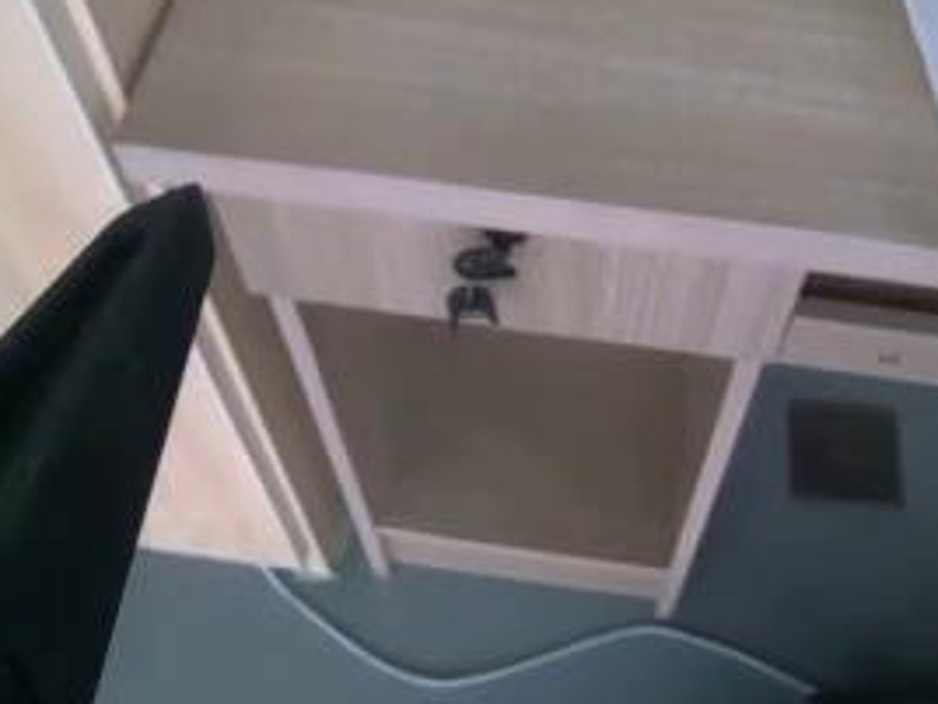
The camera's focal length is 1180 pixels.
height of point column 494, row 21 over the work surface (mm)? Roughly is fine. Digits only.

0

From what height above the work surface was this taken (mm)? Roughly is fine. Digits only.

398

